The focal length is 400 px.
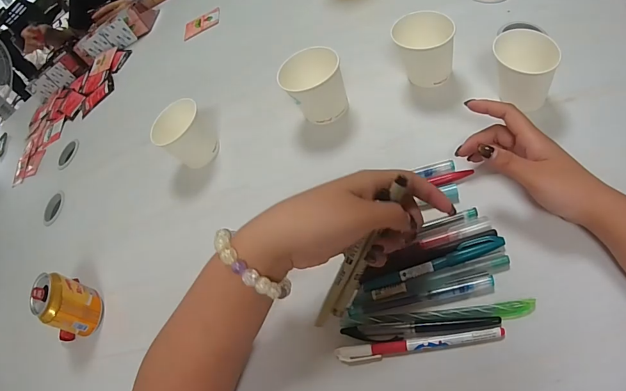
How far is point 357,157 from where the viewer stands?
16.48 inches

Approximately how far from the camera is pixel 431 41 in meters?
0.395

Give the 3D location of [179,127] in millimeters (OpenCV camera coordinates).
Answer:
(-157, -80, 437)

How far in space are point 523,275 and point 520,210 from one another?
0.207 ft

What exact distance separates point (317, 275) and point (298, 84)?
0.202 m

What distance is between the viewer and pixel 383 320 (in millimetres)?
321

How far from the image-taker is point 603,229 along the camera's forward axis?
0.257 metres

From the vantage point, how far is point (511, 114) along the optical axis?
30.4 cm

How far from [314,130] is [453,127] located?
0.157m

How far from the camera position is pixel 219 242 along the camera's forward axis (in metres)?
0.266

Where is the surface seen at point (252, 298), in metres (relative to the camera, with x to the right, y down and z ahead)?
(-0.046, 0.075, 0.285)

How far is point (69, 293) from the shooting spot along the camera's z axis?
389mm

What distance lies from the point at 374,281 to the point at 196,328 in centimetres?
15.7

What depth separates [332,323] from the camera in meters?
0.336

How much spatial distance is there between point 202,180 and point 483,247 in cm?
33.3

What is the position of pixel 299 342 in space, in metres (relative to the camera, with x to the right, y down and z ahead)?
(-0.015, 0.132, 0.339)

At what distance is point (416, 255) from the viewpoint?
0.334 meters
